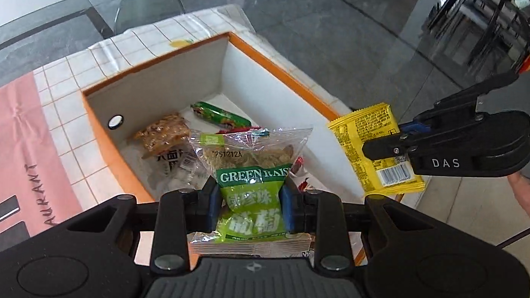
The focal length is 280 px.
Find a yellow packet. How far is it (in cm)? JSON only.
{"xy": [386, 176], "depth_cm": 20.9}
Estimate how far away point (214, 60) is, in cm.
38.3
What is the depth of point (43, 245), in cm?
5.4
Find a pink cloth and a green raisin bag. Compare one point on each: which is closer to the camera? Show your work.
Pink cloth: pixel (10, 152), depth ≈ 28.2 cm
Green raisin bag: pixel (249, 164), depth ≈ 13.8 cm
Comparison: 13.8 < 28.2
Closer to the camera: green raisin bag
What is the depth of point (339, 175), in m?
0.338
